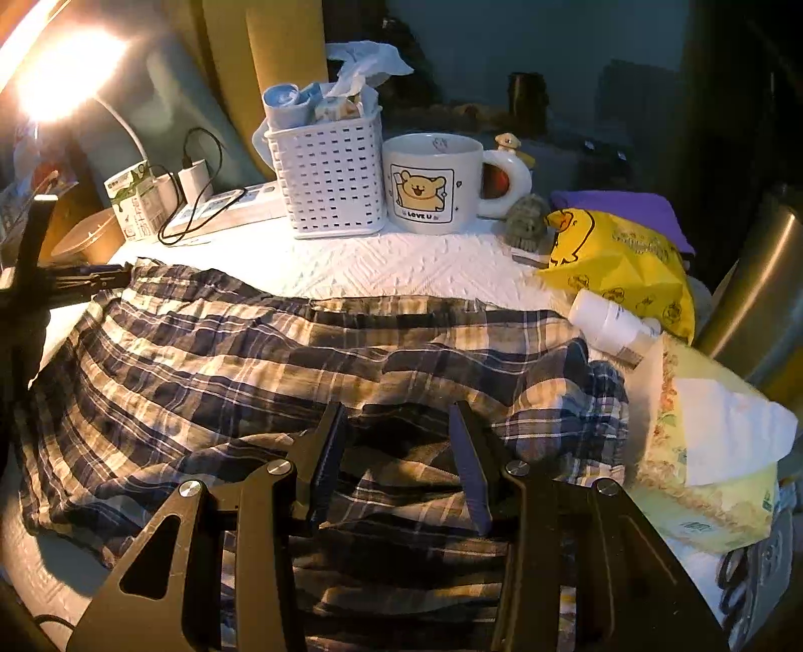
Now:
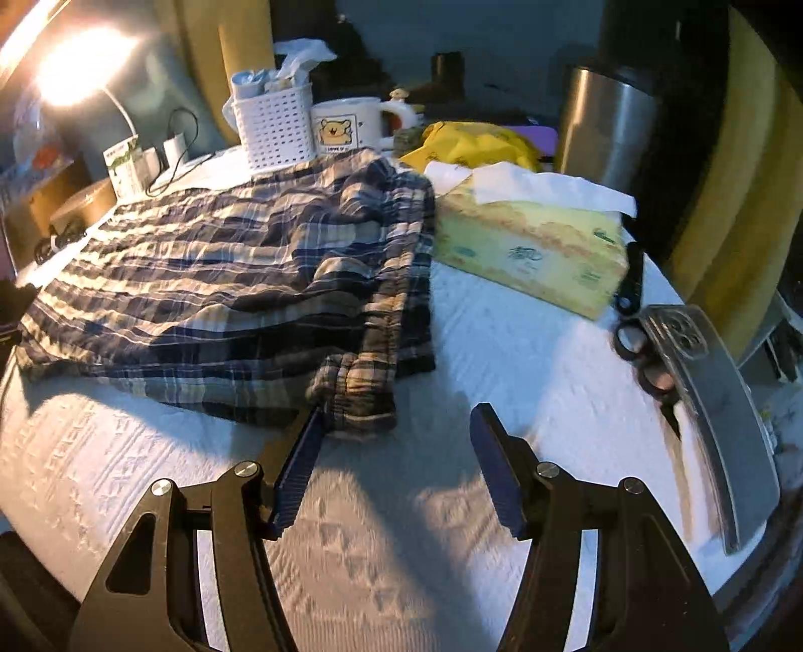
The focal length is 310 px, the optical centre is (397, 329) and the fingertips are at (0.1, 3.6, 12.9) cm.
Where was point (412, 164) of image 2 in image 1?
[553, 283]
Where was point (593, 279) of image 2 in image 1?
[738, 543]
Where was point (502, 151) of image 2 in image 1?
[670, 290]
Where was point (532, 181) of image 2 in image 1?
[736, 424]
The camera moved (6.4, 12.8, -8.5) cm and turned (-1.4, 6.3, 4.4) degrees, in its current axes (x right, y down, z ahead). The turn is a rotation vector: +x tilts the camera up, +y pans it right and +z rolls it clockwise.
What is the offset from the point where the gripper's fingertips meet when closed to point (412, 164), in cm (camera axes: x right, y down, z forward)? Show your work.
In image 1: (553, 283)
Lens distortion: too large to triangulate
Depth ≈ 29.2 cm
Right of the camera ≈ 1.6 cm
Down from the camera ≈ -17.3 cm
From the fingertips = (right, down, depth) - fingertips = (1.6, -17.3, 29.2) - (0.1, 3.6, 12.9) = (1.5, -20.9, 16.3) cm
Would the fingertips close on that exact spot? no
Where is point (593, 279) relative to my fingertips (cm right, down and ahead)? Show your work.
In image 1: (738, 543)
Lens distortion: too large to triangulate
Depth ≈ 15.8 cm
Right of the camera ≈ 11.8 cm
Down from the camera ≈ -3.0 cm
From the fingertips = (right, down, depth) - fingertips = (11.8, -3.0, 15.8) - (0.1, 3.6, 12.9) = (11.7, -6.6, 2.9) cm
Would the fingertips close on that exact spot? no
